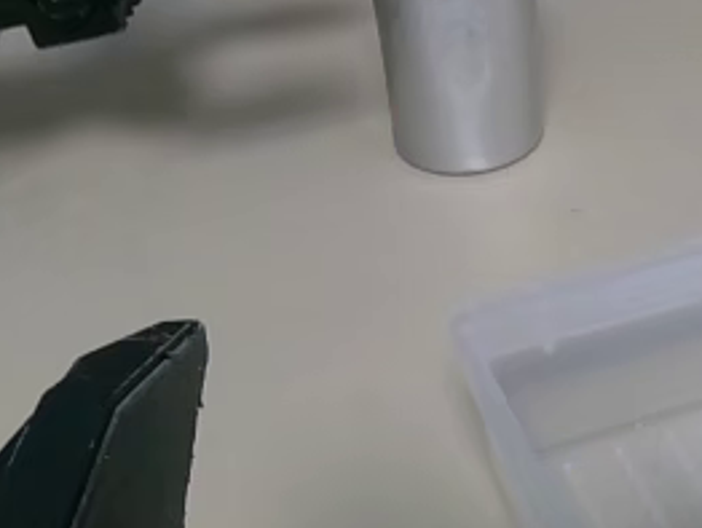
Does the spot at <363, 44> appear closer to the camera than the spot at <89, 483> in this picture?
(A) Yes (B) No
=> (B) No
Please report the distance between the lens and the spot at <1, 408>.
(A) 493 mm (B) 801 mm (C) 303 mm
=> (C) 303 mm
Depth reading at the spot at <22, 54>?
(A) 283 mm (B) 156 mm (C) 514 mm (D) 933 mm
=> (C) 514 mm
Depth estimate for the spot at <76, 4>, please.
(A) 327 mm (B) 486 mm
=> (A) 327 mm
